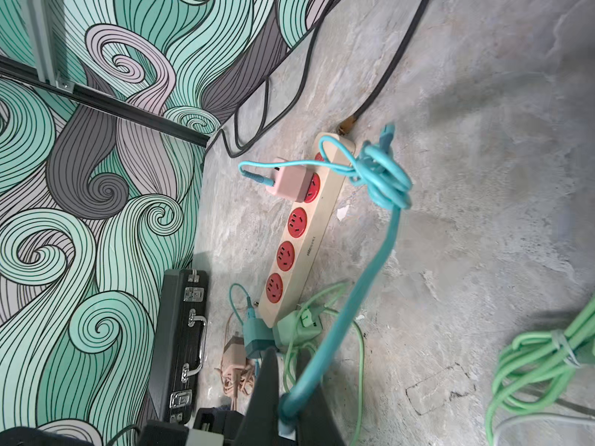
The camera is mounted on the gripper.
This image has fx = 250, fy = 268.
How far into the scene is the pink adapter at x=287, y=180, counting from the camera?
290mm.
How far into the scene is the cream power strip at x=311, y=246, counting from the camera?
321mm.
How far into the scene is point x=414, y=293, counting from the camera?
229mm.
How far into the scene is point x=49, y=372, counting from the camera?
539mm.
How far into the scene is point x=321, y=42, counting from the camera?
404mm.
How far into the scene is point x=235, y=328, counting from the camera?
447mm.
